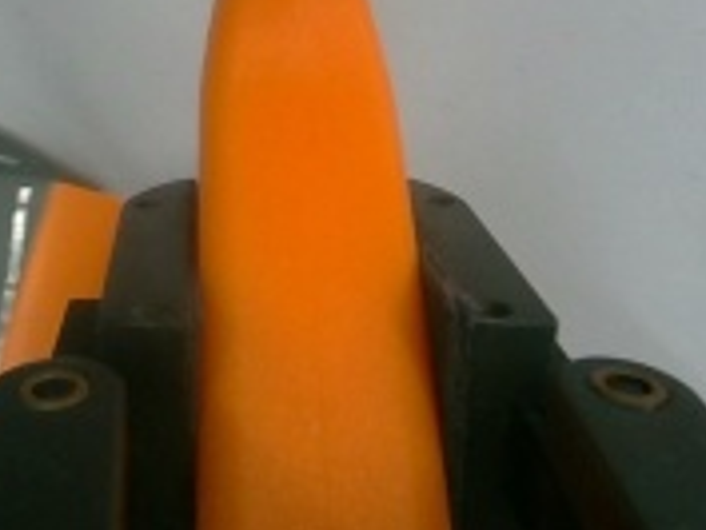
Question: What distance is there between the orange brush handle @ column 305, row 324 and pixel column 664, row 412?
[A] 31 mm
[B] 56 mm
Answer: [A] 31 mm

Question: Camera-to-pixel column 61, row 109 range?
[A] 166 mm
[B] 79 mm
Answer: [A] 166 mm

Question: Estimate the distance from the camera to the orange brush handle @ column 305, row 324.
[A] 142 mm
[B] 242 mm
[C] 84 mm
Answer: [C] 84 mm

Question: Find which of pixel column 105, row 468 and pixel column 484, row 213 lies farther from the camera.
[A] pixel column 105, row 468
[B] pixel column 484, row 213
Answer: [B] pixel column 484, row 213

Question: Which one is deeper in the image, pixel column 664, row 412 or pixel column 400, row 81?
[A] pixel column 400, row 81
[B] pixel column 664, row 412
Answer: [A] pixel column 400, row 81

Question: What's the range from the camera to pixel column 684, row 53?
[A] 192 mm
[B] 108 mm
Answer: [A] 192 mm

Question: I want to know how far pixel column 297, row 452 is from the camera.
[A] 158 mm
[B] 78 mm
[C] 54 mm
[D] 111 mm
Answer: [B] 78 mm

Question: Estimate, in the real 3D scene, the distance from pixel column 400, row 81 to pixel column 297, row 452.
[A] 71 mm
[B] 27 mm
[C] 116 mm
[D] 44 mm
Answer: [C] 116 mm

